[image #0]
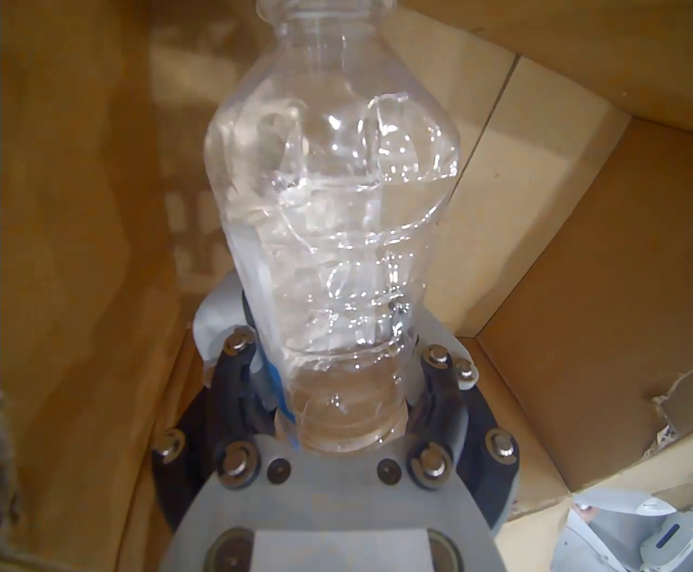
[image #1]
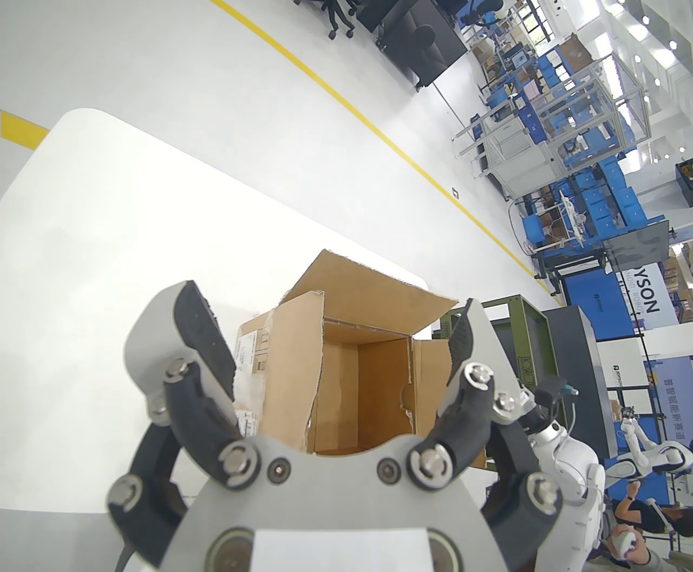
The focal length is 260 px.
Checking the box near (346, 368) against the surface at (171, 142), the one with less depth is the box near (346, 368).
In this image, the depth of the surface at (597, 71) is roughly 3.272 m.
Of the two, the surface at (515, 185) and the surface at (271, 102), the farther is the surface at (515, 185).
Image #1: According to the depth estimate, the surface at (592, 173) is 4.136 m from the camera.
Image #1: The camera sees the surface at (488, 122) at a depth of 3.775 m.
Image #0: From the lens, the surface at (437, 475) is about 0.056 m away.
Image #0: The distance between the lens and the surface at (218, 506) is 0.054 m.
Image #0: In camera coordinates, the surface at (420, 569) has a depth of 0.047 m.
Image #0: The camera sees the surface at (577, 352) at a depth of 0.224 m.
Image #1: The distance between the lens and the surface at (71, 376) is 0.324 m.
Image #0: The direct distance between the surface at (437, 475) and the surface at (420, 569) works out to 0.018 m.
